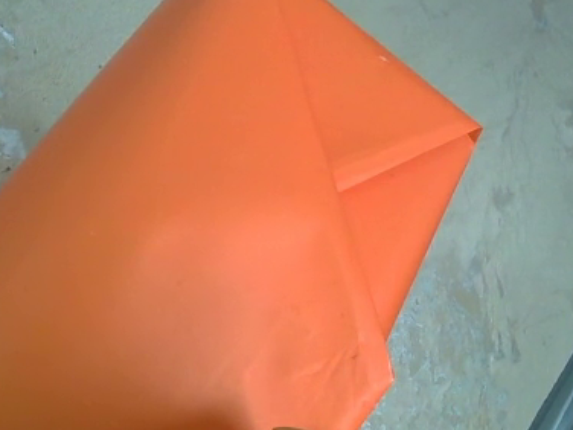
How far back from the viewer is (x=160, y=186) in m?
0.09

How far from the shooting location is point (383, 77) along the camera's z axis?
0.404 ft

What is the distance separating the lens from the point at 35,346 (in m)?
0.08

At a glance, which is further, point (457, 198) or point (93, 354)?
point (457, 198)

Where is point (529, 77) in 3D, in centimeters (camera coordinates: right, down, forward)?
(17.7, -10.0, 44.3)

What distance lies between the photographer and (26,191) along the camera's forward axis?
0.284 feet

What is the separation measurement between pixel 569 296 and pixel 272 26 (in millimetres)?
385

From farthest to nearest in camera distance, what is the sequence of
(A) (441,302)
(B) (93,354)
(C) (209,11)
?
1. (A) (441,302)
2. (C) (209,11)
3. (B) (93,354)

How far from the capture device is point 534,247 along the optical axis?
1.340ft

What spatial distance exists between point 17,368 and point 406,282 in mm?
72

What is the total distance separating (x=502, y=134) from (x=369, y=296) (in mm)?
337

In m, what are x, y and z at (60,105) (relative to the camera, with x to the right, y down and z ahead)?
(-0.092, -0.044, 0.240)

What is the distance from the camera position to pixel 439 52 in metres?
0.39

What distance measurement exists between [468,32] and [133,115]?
365 millimetres

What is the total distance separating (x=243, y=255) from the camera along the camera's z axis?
9.5cm

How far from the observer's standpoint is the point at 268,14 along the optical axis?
109mm

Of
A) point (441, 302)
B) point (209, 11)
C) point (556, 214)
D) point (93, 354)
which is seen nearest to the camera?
point (93, 354)

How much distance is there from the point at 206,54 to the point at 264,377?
0.05 meters

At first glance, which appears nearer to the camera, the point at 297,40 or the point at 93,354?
the point at 93,354

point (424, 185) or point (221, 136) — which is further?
point (424, 185)

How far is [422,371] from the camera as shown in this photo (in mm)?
328

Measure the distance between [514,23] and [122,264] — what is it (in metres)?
0.43

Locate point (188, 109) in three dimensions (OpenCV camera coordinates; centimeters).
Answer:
(-1.6, -1.7, 9.5)
